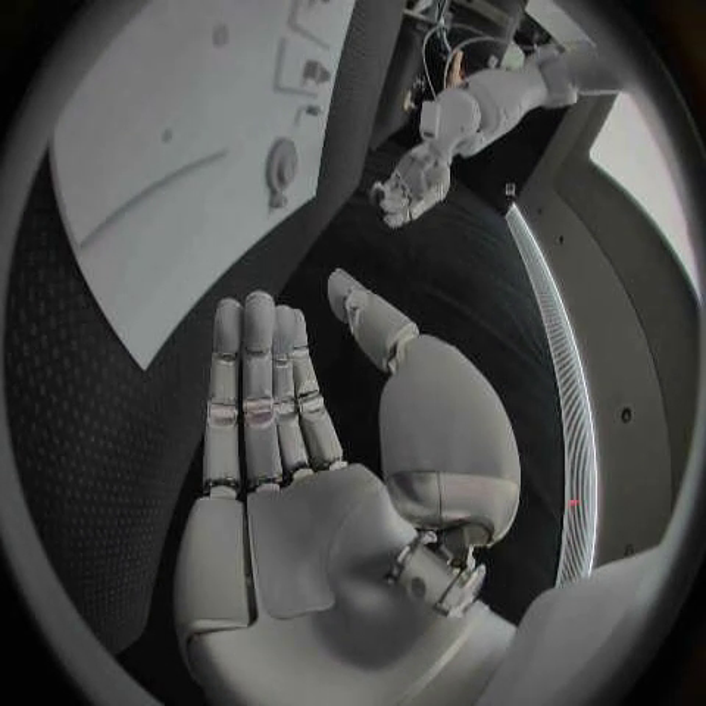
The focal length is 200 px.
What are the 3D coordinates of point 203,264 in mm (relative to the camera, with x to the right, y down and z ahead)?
(-153, -75, 169)

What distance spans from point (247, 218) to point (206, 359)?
0.163 metres

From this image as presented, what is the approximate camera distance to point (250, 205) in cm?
20.2

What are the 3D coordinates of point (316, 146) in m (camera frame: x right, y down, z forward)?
(-0.055, -0.293, 0.277)

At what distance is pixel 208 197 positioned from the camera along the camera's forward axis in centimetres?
13.6

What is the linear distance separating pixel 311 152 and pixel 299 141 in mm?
52

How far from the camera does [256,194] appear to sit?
0.667 feet

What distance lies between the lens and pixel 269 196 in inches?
9.04

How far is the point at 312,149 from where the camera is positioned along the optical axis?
0.883 ft

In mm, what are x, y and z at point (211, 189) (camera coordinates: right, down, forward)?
(-128, -122, 134)

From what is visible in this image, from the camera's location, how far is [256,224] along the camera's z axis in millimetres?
232

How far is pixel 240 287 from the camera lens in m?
0.262

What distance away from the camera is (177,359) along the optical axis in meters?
0.178

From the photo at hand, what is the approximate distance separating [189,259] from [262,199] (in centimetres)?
12.3

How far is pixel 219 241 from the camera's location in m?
0.179
